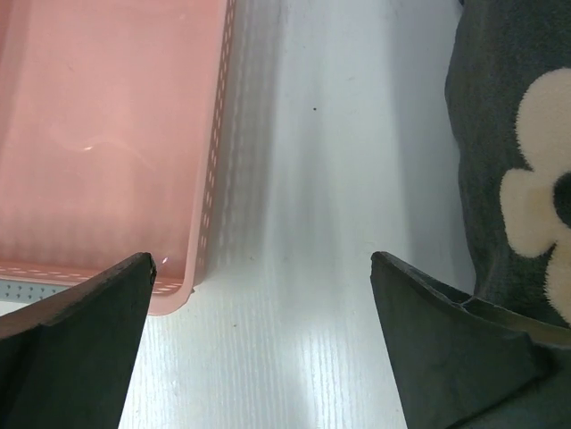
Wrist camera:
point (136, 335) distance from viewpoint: 0.129 m
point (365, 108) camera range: 0.311 m
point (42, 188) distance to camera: 0.291 m
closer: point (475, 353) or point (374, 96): point (475, 353)
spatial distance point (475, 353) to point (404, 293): 0.037 m
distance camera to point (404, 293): 0.116 m
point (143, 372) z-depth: 0.274 m
